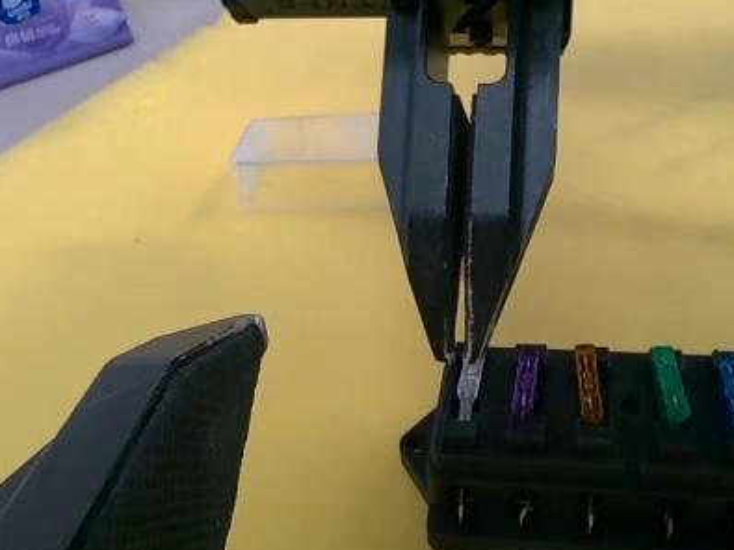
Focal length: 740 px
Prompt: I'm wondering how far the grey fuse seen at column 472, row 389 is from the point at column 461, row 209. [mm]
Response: 46

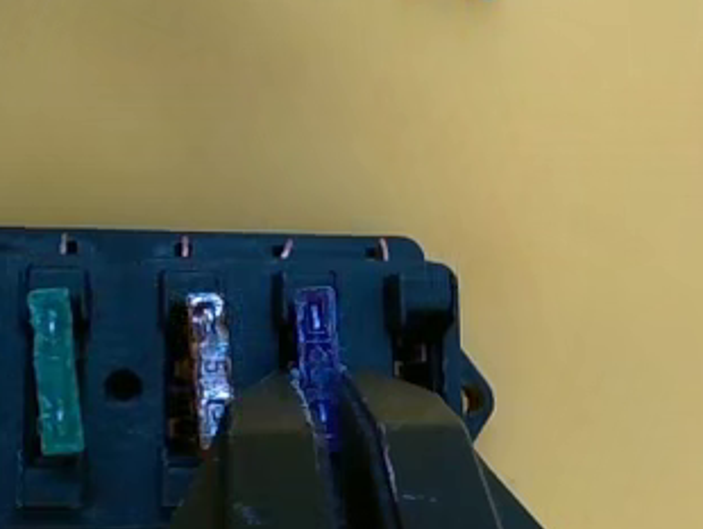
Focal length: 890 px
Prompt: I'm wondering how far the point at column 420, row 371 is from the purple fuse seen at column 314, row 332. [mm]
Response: 18

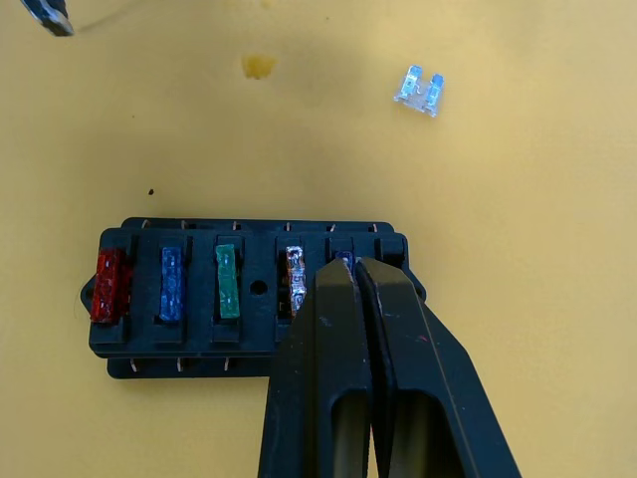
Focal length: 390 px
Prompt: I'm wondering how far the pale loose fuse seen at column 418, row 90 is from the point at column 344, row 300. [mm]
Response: 116

